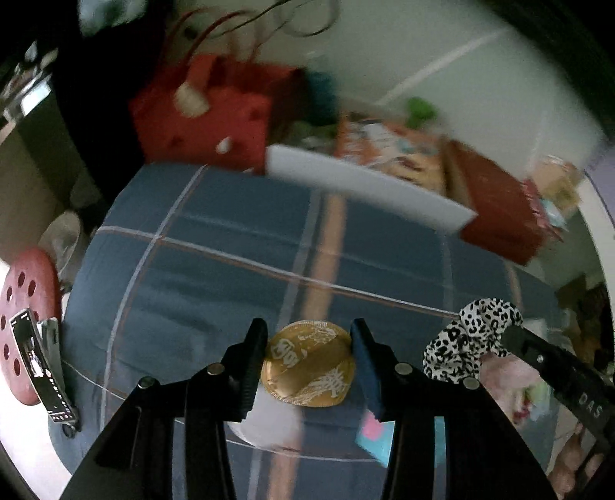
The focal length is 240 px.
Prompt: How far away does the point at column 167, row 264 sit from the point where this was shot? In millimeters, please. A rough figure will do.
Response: It's about 269 millimeters away.

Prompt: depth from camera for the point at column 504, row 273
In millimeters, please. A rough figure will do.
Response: It's 387 millimeters away.

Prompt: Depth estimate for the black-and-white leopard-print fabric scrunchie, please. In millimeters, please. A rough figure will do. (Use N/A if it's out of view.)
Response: Close to 143 millimeters.

